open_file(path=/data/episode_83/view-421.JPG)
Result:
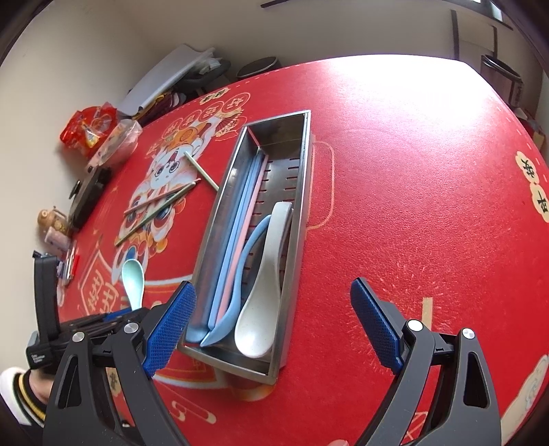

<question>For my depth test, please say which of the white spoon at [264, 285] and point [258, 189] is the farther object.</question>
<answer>point [258, 189]</answer>
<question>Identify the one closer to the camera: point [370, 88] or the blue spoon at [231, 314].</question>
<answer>blue spoon at [231, 314]</answer>
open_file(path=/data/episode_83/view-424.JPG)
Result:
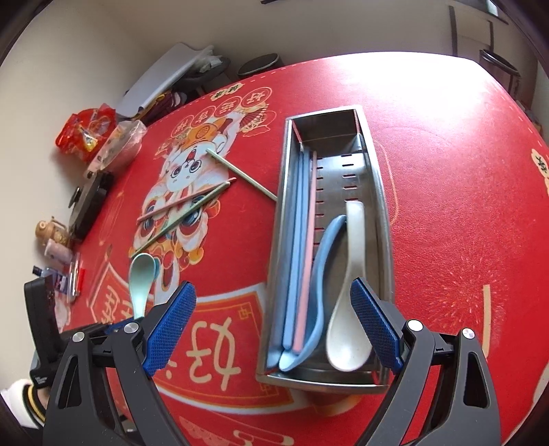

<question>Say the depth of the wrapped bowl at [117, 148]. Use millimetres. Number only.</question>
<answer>500</answer>
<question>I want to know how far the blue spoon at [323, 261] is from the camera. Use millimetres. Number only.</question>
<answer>173</answer>
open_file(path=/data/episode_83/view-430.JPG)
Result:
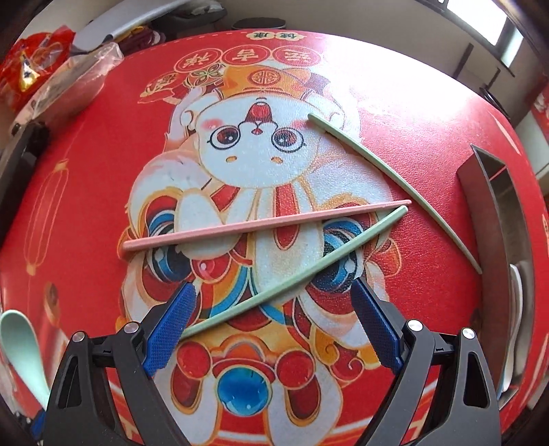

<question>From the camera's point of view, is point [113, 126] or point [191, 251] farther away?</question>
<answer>point [113, 126]</answer>
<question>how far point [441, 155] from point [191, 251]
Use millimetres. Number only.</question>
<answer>263</answer>
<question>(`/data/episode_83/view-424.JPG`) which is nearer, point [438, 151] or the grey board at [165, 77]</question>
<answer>point [438, 151]</answer>
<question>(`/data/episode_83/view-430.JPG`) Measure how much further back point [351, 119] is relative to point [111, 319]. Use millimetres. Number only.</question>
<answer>61</answer>
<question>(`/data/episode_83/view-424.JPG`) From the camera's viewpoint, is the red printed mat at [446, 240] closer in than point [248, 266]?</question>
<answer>Yep</answer>
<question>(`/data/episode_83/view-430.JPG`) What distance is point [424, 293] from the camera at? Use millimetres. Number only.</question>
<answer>123</answer>
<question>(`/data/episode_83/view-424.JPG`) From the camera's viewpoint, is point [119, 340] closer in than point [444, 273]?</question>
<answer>Yep</answer>
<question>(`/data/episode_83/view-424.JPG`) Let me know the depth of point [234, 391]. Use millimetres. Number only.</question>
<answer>166</answer>
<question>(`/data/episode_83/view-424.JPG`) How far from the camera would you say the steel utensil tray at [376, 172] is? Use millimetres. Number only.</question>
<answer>166</answer>
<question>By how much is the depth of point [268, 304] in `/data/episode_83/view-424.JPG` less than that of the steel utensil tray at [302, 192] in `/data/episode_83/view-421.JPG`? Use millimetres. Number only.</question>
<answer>23</answer>
